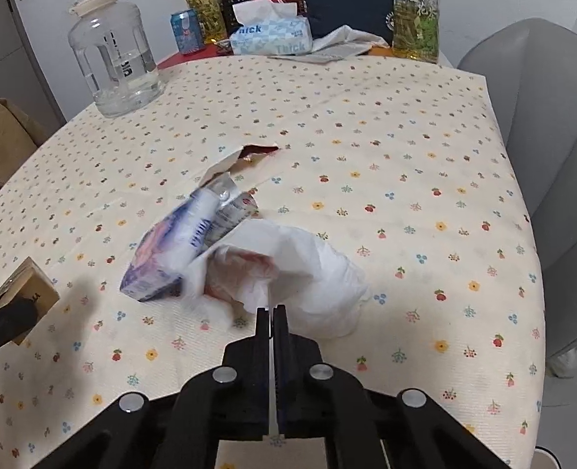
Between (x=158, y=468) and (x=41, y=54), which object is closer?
(x=158, y=468)

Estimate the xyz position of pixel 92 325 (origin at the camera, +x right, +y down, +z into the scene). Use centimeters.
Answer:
(-13.1, 6.2, 16.5)

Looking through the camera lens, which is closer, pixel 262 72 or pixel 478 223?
pixel 478 223

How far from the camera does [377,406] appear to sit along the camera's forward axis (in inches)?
2.87

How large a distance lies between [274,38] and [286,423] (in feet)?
1.722

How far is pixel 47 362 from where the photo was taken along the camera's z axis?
14.5cm

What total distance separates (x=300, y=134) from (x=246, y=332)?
195 mm

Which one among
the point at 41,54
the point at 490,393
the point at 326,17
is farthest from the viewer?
the point at 41,54

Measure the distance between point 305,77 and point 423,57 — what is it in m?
0.228

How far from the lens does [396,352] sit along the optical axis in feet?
0.465

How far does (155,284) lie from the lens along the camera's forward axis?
14.9 cm

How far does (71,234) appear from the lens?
0.226m

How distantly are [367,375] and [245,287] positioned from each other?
0.249ft

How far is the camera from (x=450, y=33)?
648 mm

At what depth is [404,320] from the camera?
6.00 inches

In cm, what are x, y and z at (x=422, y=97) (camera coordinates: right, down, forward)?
(16.9, -16.8, 32.0)

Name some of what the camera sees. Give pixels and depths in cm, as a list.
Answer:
- crumpled white tissue (301, 279): 14.4 cm

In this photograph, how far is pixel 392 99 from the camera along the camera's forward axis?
12.51 inches
